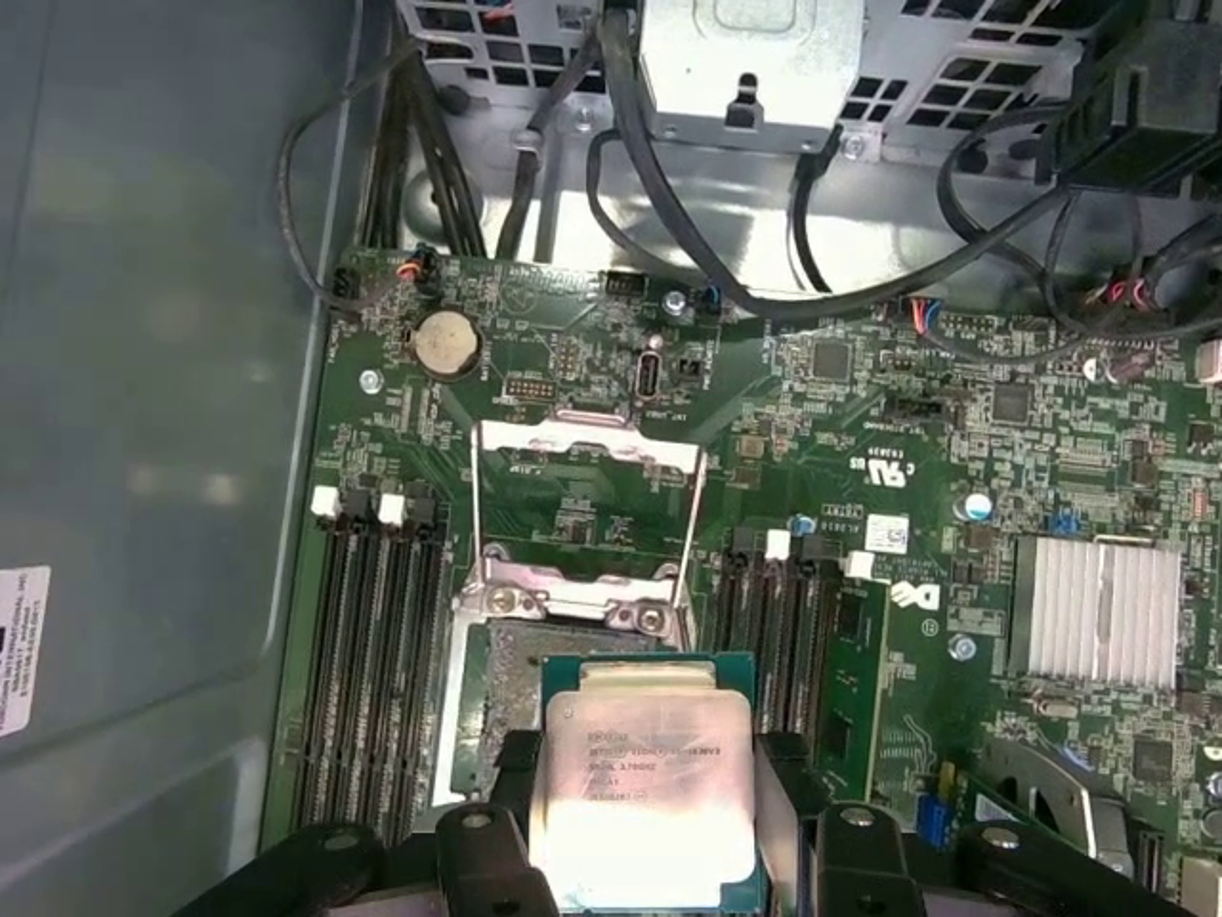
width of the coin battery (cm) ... 2.2
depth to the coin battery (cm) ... 23.8
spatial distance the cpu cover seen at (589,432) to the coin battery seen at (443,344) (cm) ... 5.3
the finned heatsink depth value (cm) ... 22.3
